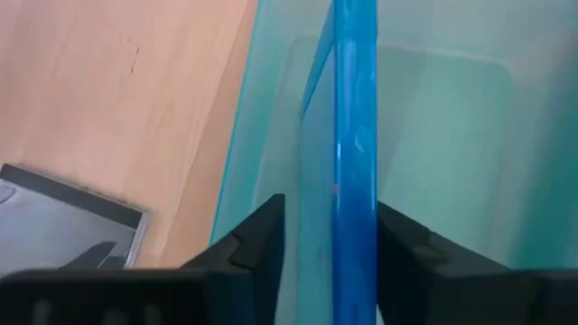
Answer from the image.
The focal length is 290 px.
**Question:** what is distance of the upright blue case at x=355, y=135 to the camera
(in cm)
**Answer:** 7.3 centimeters.

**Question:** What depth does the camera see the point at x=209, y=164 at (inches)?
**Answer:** 8.7 inches.

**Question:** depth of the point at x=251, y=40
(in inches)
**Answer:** 8.8 inches.

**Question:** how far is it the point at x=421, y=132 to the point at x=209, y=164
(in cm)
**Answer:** 15.7 centimeters.

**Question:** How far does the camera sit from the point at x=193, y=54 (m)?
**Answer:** 0.227 meters.

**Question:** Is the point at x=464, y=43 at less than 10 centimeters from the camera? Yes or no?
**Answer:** No.

